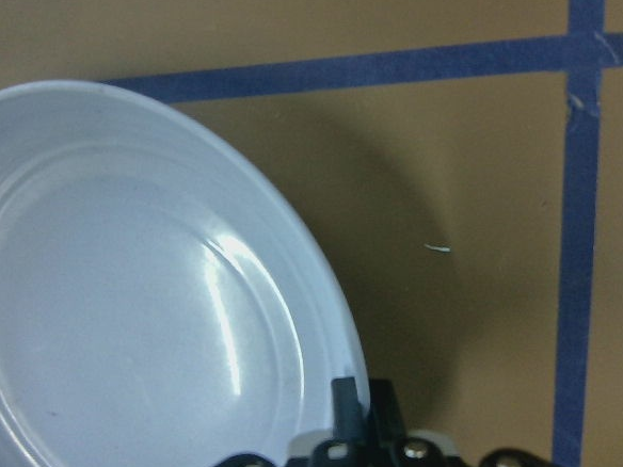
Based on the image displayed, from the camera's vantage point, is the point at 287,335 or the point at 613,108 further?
the point at 287,335

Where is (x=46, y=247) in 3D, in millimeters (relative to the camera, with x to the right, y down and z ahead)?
(-105, 6, 199)

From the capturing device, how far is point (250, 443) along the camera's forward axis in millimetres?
195

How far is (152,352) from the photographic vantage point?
0.20 m

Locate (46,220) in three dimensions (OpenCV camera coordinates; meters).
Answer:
(-0.103, -0.005, 0.196)

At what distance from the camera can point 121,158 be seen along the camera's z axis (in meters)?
0.18

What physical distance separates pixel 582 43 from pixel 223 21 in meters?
0.11

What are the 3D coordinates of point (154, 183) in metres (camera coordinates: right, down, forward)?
(-0.056, -0.018, 0.180)

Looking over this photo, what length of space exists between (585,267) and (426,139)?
6.5cm

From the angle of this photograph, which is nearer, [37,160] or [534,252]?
[534,252]

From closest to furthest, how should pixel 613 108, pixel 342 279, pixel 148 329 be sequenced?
pixel 613 108
pixel 342 279
pixel 148 329

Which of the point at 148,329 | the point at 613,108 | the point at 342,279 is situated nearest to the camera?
the point at 613,108

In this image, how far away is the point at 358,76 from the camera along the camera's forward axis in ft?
0.52

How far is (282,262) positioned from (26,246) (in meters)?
0.11

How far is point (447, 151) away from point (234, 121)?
0.07 metres

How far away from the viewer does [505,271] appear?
6.39 inches

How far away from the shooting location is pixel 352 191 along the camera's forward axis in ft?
0.55

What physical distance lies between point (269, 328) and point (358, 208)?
0.188ft

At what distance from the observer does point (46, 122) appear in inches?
6.90

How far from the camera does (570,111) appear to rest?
0.484 feet

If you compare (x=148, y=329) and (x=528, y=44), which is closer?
(x=528, y=44)

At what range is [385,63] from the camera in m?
0.16

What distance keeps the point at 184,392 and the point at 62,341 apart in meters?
0.06
